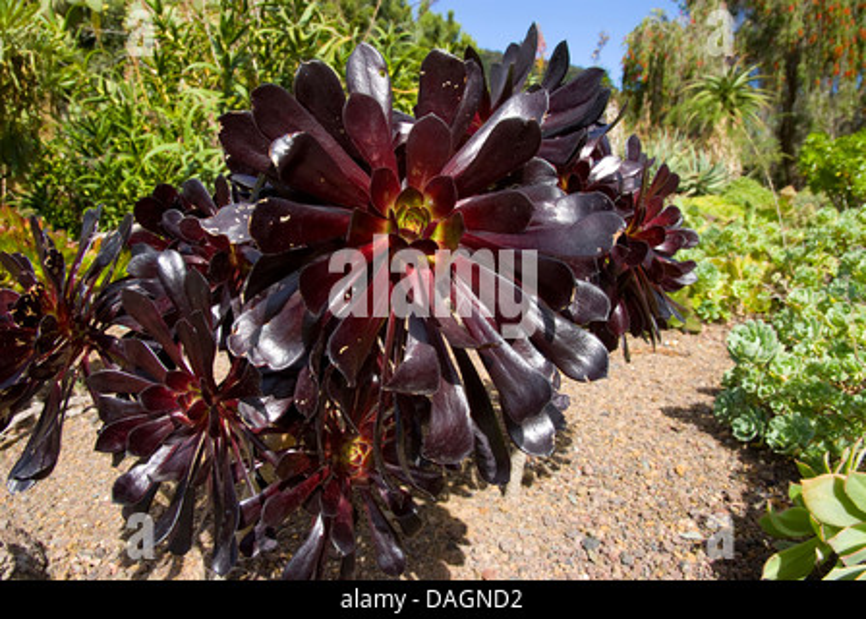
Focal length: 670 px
Measure the width of the dark purple aeonium rosette seen at <418, 246> from the image. Give it in centimeters. Number only.
23.6

Estimate the camera's range to the dark purple aeonium rosette seen at <418, 246>. Give it in centimeters. Number only.
42.3

How far is the dark burgundy leaf seen at <484, 426> from me, looking through this camera in centimeters? Number only.
44.7

